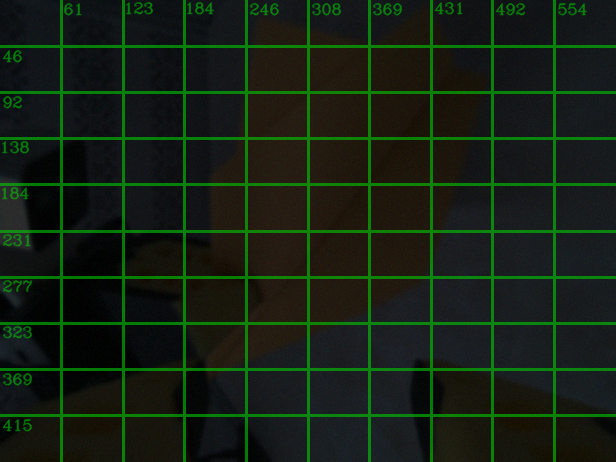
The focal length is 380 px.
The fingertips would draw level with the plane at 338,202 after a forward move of 8.4 centimetres.
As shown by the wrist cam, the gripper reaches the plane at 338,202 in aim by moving up.
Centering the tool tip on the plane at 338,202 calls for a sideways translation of 1.3 centimetres right.
